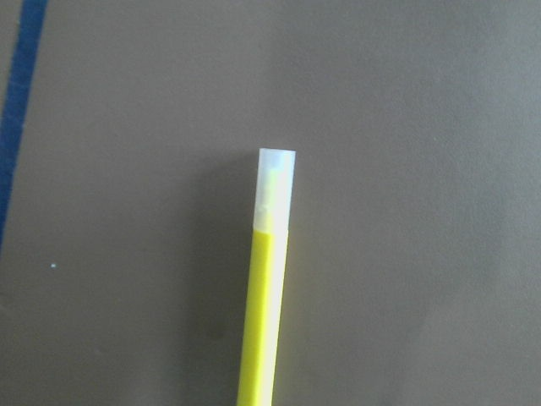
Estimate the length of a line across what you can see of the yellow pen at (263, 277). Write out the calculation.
Real size: about 1.4 cm
Edges: (250, 276), (282, 279)
Size in pixels = sqrt((282 - 250)^2 + (279 - 276)^2) = 32 px
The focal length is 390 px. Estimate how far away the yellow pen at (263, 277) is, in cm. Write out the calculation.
Depth = focal length * real size / size in pixels = 390 * 1.4 / 32 = 17.1 cm
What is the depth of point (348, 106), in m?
0.173
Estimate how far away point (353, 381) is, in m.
0.189
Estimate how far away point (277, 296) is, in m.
0.172
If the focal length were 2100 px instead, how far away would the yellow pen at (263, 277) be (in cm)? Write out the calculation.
Depth = focal length * real size / size in pixels = 2100 * 1.4 / 32 = 91.9 cm
